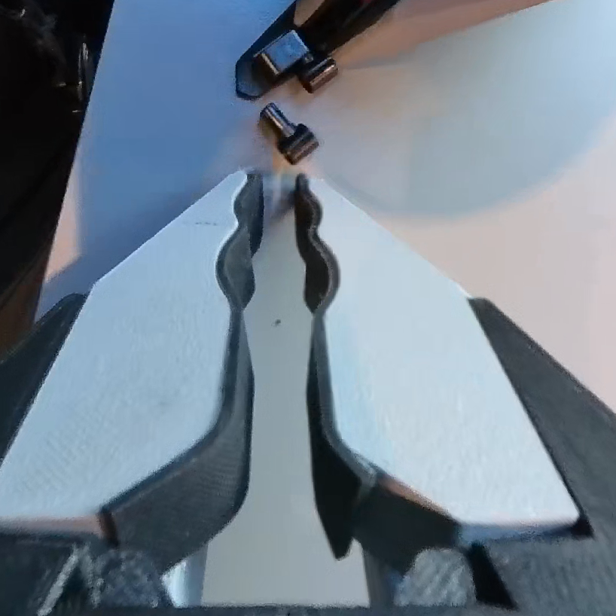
What's the camera depth reading for the surface at (519, 50)? A rough figure will do. 0.16 m
what depth is the surface at (215, 328) at
A rough figure will do. 0.09 m
camera to the surface at (139, 446) distance pls
A rough figure will do. 0.07 m
Quick one: depth of the surface at (469, 59)? A rough figure will do. 0.16 m
Work out how far the surface at (568, 199) is from the camera's viewpoint. A rough figure will do. 0.17 m
